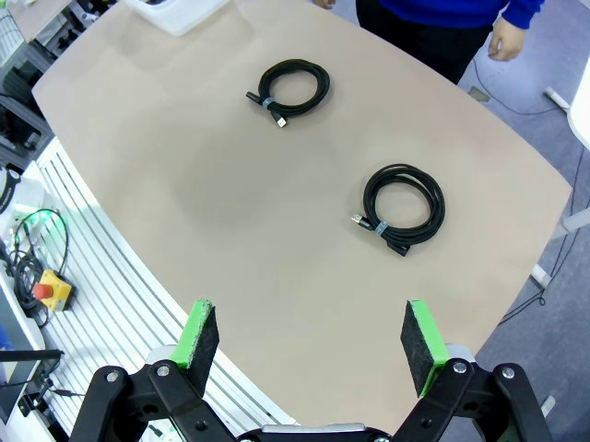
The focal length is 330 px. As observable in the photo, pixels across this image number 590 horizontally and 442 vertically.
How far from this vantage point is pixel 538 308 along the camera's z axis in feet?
3.898

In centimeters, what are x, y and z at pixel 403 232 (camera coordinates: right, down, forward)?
(15.0, 0.8, 45.7)

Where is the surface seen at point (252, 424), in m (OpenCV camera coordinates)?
(-0.085, 0.379, 0.562)

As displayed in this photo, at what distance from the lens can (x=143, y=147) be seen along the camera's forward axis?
22.66 inches

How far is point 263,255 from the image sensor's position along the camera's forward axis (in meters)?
0.498

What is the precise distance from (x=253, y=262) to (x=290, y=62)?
0.361 metres

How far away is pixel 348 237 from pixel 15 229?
0.877 m

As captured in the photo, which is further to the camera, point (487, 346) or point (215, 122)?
point (487, 346)

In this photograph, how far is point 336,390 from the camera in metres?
0.438

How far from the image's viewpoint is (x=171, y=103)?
0.593 m

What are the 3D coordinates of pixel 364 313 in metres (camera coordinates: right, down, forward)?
(0.096, 0.123, 0.460)

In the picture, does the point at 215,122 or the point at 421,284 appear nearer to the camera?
the point at 421,284

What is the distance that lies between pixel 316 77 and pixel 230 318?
1.419 ft

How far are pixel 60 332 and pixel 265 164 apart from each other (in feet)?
2.200

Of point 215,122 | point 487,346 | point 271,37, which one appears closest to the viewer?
point 215,122

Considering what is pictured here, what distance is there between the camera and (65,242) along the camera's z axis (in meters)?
0.720

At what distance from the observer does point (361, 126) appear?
52.9 cm

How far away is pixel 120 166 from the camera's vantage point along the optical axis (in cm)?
57.4

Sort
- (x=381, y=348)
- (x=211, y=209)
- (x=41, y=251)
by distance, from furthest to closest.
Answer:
(x=41, y=251) > (x=211, y=209) > (x=381, y=348)

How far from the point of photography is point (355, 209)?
19.60 inches

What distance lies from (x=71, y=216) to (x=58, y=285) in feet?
0.640

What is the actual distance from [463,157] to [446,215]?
0.106 metres
